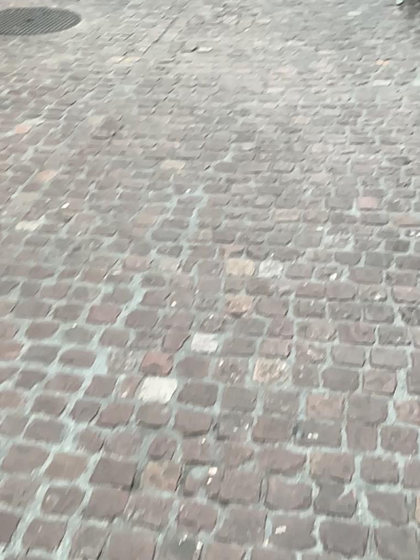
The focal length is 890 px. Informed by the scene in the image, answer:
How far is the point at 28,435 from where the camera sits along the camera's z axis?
88.8 inches

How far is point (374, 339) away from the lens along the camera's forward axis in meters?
2.56

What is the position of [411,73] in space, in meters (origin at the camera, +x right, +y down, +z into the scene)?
(1.04, -1.06, 4.55)

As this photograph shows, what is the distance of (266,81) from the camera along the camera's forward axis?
15.0 feet

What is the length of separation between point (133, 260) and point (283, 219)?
1.93 ft

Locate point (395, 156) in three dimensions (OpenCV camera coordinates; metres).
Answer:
(0.76, -0.51, 3.65)

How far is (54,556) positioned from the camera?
1.91 meters

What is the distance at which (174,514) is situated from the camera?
6.60 ft

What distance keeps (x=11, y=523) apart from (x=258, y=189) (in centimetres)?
180

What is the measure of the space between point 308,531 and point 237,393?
19.5 inches

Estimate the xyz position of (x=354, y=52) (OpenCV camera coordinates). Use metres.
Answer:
(0.80, -1.27, 4.91)

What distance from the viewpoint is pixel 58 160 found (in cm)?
376

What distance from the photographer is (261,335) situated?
260 cm

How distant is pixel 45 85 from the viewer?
15.2ft

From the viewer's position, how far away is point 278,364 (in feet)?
8.14
